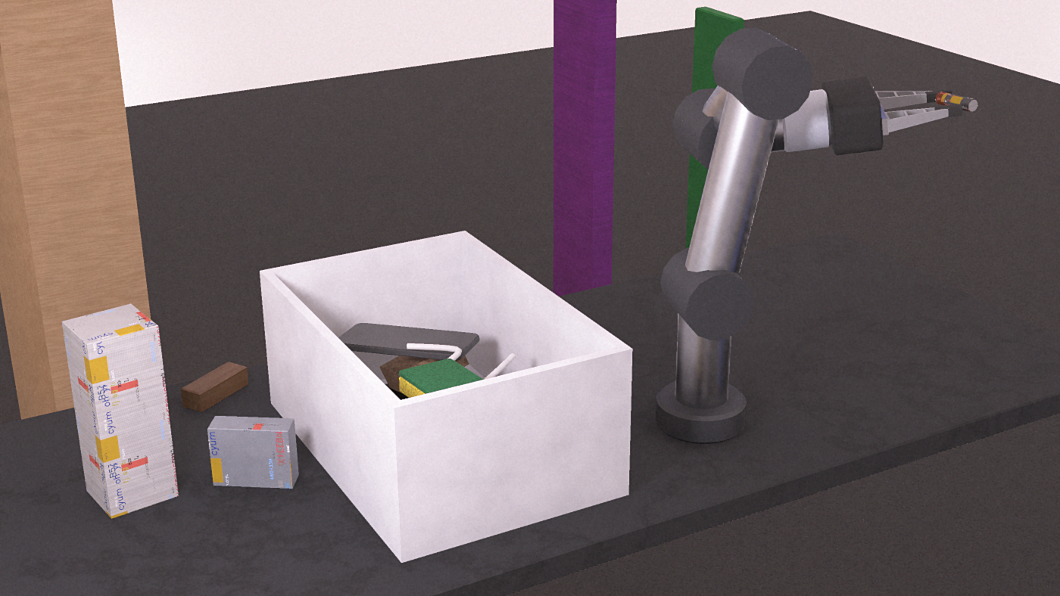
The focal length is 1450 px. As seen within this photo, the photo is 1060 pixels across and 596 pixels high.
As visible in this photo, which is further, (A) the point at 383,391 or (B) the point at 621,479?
(B) the point at 621,479

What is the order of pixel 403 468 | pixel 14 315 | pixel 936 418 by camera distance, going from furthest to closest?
pixel 14 315 → pixel 936 418 → pixel 403 468

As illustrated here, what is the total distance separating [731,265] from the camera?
1.559 metres

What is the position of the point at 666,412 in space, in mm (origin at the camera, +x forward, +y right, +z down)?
(1625, 153, 129)

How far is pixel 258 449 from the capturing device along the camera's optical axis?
4.986ft

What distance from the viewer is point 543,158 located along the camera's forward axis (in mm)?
5365

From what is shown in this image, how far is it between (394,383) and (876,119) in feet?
2.028

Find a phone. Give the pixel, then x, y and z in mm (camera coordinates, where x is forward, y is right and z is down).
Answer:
[404,336], at (1656, -143, 44)

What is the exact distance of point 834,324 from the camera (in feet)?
6.274

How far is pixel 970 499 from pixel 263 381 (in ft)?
6.325

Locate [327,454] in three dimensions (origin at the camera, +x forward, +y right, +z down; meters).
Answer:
(1.555, -0.217, 0.169)

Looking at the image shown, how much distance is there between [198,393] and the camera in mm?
1685

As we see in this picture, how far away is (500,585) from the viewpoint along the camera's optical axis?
1399mm

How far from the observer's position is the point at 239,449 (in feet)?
4.992

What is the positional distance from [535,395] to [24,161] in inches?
60.04

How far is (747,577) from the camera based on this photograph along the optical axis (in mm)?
2898

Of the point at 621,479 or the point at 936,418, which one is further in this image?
the point at 936,418

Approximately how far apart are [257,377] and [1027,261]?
3231mm

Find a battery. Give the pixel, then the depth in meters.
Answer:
(956, 100), 1.572 meters
